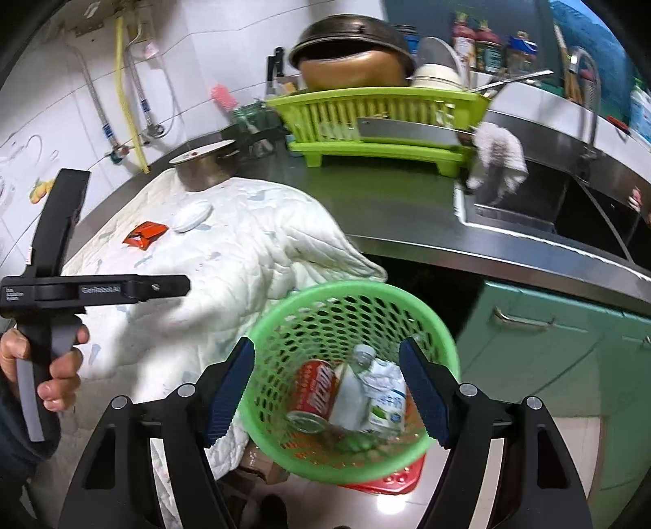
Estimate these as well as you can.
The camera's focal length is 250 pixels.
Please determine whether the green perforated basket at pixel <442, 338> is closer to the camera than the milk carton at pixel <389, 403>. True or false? True.
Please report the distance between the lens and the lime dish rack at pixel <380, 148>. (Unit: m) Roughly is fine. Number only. 0.43
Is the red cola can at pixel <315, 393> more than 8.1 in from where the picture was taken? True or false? True.
